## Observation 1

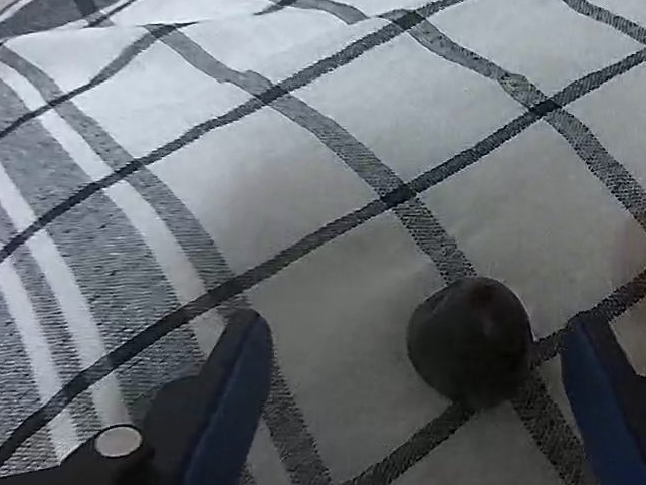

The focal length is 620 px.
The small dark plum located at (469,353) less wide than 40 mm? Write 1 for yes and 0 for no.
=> 1
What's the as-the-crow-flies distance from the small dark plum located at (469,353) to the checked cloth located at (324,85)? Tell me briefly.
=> Just about 116 mm.
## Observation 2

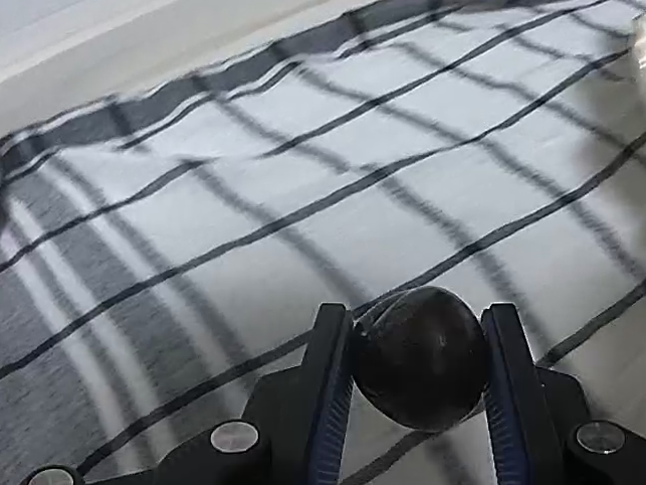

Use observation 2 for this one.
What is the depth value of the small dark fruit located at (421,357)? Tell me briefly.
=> 106 mm from the camera.
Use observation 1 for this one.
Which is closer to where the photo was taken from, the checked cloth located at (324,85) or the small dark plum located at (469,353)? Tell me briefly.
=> The small dark plum sits closer.
